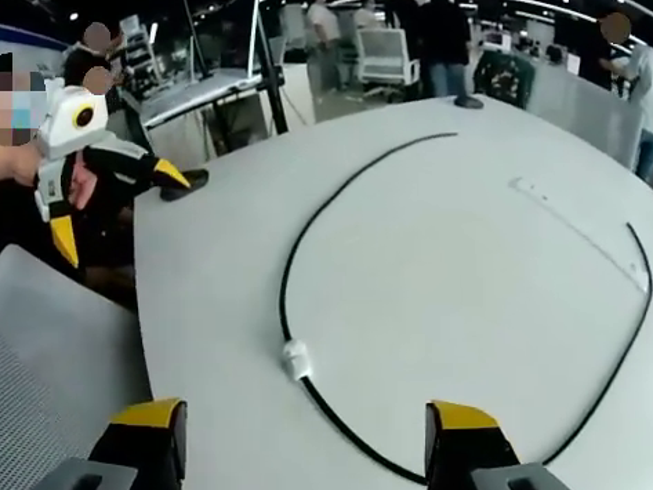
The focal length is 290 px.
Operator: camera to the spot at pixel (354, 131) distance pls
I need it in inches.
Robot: That's 24.4 in.
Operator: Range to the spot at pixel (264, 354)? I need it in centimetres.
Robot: I'd say 24.2 cm.
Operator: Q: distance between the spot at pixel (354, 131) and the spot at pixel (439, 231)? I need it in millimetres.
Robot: About 368 mm, straight-line.
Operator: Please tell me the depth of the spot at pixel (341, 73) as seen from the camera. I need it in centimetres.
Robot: The camera is 371.7 cm from the spot at pixel (341, 73).
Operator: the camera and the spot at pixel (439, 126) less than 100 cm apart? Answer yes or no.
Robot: yes
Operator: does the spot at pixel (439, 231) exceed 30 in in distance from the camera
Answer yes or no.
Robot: no
